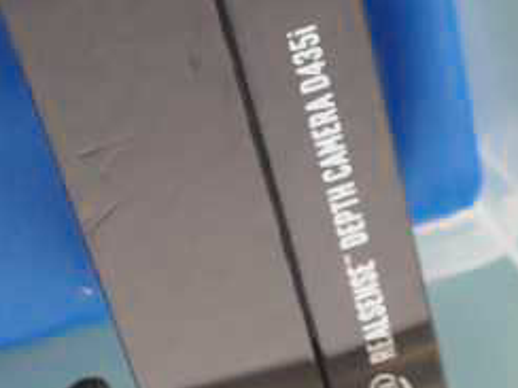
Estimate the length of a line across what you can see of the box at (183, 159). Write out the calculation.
True size ≈ 5.2 cm
Edge pixels: (69, 197), (384, 94)
Apparent size = √((384 − 69)² + (197 − 94)²) = 331 px
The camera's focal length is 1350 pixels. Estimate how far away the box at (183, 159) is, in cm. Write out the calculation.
Depth = focal length × true size ÷ apparent size = 1350 × 5.2 ÷ 331 = 21.2 cm
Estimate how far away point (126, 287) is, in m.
0.220
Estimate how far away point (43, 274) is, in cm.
30.9
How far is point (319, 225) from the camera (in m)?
0.222
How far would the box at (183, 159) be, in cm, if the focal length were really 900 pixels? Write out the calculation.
Depth = focal length × true size ÷ apparent size = 900 × 5.2 ÷ 331 = 14.1 cm
